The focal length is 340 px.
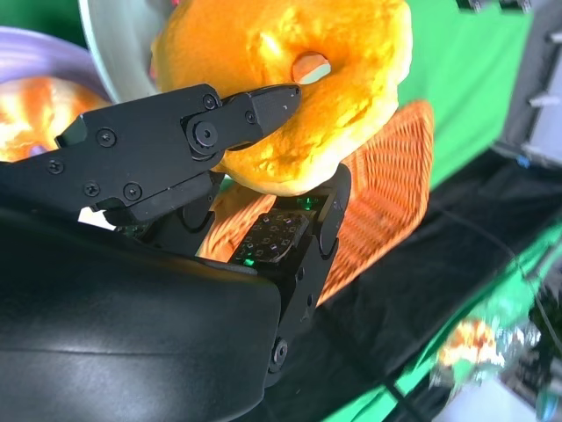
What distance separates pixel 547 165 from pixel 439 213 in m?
0.37

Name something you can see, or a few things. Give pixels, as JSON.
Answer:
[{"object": "bread", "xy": [356, 92]}]

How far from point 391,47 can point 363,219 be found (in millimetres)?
357

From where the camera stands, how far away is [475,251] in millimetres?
898

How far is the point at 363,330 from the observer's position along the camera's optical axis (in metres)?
0.83

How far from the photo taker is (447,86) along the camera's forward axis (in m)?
0.49

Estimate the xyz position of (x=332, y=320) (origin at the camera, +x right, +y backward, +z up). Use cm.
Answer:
(11.6, -85.5, -27.6)

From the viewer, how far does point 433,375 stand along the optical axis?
35.62 inches

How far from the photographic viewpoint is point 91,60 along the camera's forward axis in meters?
0.22

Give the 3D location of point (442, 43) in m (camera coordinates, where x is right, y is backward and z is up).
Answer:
(0.205, -0.443, 0.219)

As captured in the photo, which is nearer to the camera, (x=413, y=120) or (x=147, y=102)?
(x=147, y=102)

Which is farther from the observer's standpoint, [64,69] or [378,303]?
[378,303]

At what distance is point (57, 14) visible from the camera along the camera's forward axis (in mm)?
217

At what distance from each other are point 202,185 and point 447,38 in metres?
0.47

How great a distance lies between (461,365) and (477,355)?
5.4 centimetres

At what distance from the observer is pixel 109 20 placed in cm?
19.3

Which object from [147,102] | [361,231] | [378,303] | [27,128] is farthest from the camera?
[378,303]

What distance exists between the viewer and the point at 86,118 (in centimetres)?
8.2
